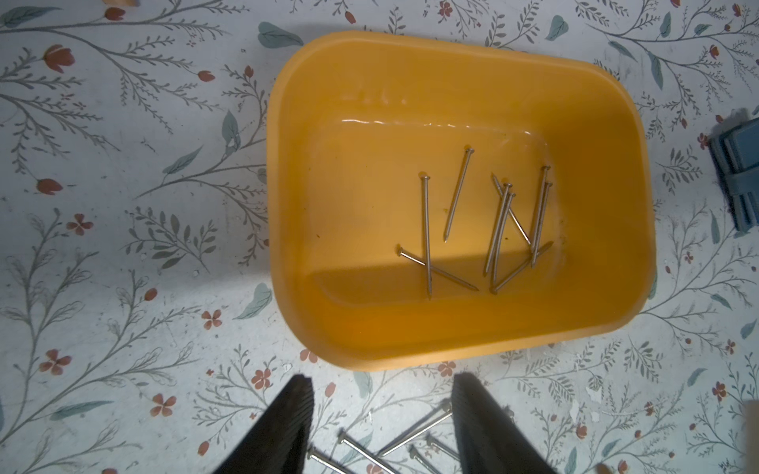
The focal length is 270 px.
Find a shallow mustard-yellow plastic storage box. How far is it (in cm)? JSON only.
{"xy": [380, 106], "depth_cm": 19.2}
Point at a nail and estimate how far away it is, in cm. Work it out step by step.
Position in the image: (470, 150)
Edges: (443, 239), (470, 148)
Apparent span = √((470 - 443)² + (239 - 148)²) = 95 px
True span ≈ 7.4 cm
Distance from the camera = focal length · true span / apparent span = 270 · 7.4 / 95 = 21.0 cm
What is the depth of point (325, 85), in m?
0.161
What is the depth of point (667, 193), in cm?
27.2
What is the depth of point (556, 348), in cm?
23.1
